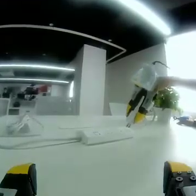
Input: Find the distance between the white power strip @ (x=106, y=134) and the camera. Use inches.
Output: Close to 13.2 in.
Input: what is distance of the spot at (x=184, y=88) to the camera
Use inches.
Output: About 12.5 in.
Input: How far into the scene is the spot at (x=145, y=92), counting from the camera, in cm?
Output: 38.5 cm from the camera.
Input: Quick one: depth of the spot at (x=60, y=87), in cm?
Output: Depth: 444.3 cm.
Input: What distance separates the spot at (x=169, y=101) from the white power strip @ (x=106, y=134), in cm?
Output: Around 82.0 cm.
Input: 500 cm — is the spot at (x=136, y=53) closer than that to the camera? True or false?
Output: True.
